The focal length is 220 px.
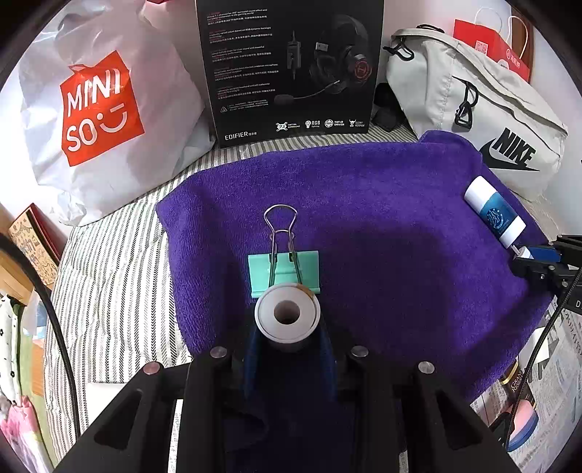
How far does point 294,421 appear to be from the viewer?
0.092m

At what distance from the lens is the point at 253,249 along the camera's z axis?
0.509ft

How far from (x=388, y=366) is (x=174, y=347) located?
0.405 feet

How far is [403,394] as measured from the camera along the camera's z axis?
0.063 metres

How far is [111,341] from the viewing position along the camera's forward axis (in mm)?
121

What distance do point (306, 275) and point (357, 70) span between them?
255mm

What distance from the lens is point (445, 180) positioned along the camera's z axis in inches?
7.90

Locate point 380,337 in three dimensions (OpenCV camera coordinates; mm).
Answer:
(54, 50, 116)

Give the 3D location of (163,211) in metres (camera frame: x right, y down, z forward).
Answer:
(-0.092, -0.031, 0.147)

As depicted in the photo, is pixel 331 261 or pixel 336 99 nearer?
pixel 331 261

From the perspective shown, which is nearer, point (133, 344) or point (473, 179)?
point (133, 344)

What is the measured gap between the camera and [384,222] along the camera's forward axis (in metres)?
0.166

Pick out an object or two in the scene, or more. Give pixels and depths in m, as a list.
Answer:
- white tape roll (287, 314): 0.107 m
- green binder clip (284, 271): 0.128 m
- purple towel (364, 218): 0.169 m

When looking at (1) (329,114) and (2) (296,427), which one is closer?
(2) (296,427)

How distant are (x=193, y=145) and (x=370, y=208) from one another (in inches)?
7.97

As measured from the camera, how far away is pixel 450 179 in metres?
0.201

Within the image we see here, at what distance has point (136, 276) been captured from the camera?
15.2cm

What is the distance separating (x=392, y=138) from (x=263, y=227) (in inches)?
10.07
